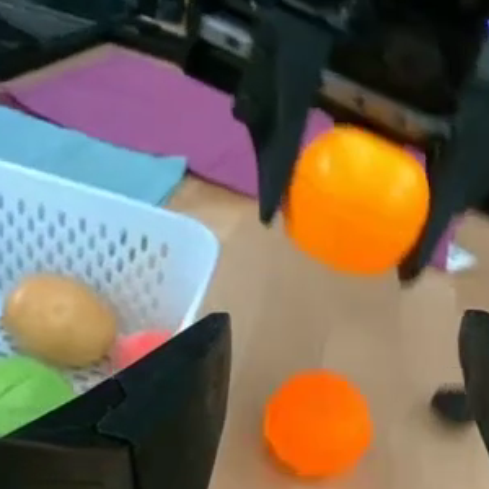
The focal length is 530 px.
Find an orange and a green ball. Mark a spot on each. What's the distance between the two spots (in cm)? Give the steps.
Orange: at (317, 416), depth ≈ 25.3 cm
Green ball: at (8, 390), depth ≈ 21.1 cm
Offset in the image plane ≈ 12.9 cm
Depth offset = 25.3 - 21.1 = 4.2 cm
Total distance = √(offset in the image plane² + depth offset²) = √(12.9² + 4.2²) = 13.6 cm
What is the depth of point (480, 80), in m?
0.23
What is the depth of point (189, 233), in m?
0.27
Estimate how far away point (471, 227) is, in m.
0.54
